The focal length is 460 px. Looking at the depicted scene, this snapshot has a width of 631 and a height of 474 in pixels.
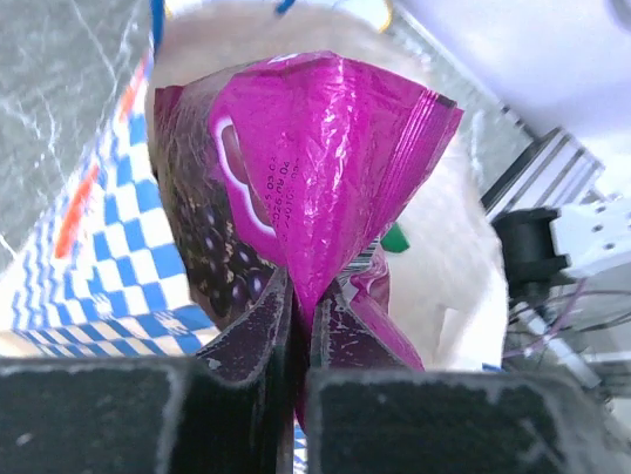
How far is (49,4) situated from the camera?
539 millimetres

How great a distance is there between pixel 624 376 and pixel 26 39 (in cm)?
119.6

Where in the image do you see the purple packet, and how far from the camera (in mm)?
[309,163], 110 mm

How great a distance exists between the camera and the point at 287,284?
0.384 feet

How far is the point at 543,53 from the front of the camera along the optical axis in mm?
618

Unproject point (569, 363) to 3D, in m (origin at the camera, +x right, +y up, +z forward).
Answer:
(0.564, -0.280, 1.001)

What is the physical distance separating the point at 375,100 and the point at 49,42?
0.551 meters

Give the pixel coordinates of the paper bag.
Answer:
[86, 246]

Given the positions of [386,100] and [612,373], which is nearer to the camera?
[386,100]

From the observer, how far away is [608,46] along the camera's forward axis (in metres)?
0.556

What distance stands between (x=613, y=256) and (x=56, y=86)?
0.587 meters

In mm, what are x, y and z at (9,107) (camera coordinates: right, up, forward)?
(-324, 138, 490)

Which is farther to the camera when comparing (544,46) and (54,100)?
(544,46)

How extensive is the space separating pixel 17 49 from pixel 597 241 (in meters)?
0.628

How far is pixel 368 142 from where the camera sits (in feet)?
0.372

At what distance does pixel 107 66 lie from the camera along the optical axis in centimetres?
53.2

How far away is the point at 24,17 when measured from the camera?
525 mm

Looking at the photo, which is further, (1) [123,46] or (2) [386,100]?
(1) [123,46]

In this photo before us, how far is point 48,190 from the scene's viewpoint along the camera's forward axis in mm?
473
